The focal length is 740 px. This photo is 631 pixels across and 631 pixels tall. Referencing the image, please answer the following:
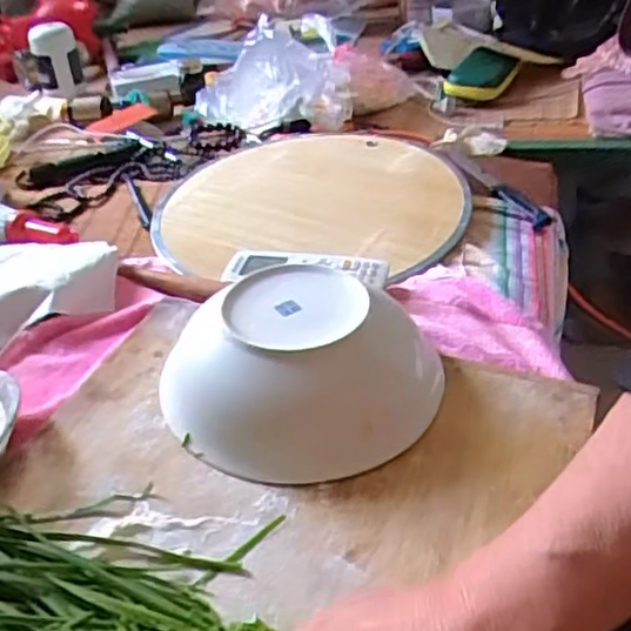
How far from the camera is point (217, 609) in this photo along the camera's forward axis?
42.0cm

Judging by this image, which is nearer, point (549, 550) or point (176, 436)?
point (549, 550)

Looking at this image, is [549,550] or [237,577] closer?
[549,550]

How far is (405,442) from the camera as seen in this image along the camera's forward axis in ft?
1.670

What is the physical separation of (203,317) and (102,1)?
1555 millimetres

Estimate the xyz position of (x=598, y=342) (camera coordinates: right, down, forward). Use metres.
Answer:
(0.485, 0.046, 1.272)

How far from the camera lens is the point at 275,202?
0.800 m

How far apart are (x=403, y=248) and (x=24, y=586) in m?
0.459

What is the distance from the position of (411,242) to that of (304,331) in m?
0.269

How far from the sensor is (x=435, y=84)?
125.6 centimetres

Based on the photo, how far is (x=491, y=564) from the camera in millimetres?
279

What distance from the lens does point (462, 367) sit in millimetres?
572

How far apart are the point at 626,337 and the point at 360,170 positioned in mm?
681

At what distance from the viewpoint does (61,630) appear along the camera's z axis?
1.262 ft

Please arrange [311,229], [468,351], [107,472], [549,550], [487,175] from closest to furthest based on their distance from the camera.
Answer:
[549,550] < [107,472] < [468,351] < [311,229] < [487,175]

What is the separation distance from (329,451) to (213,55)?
1.073 metres

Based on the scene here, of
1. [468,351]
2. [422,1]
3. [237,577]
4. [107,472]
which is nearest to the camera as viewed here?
[237,577]

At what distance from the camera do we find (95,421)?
536mm

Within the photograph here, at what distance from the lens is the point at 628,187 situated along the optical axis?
1.544m

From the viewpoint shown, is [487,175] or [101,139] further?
[101,139]

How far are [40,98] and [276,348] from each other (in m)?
1.014

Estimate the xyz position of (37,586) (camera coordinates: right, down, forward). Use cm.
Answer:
(-15.5, 15.1, 41.1)

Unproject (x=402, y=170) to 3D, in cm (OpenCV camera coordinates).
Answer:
(9.9, -16.5, 84.5)
